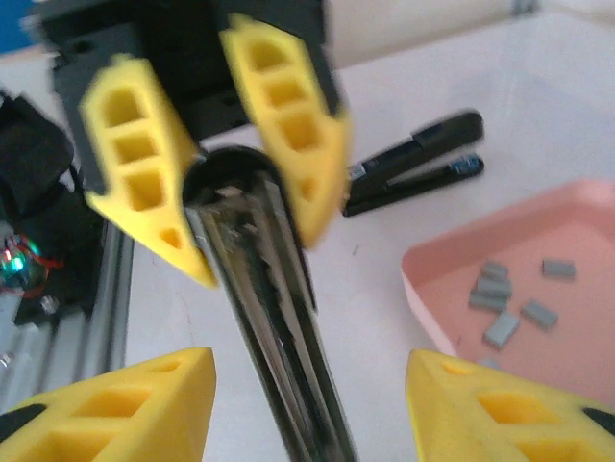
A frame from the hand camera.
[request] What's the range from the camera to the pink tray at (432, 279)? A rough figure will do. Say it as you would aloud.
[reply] Twenty-nine centimetres
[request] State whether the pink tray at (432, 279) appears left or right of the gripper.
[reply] Right
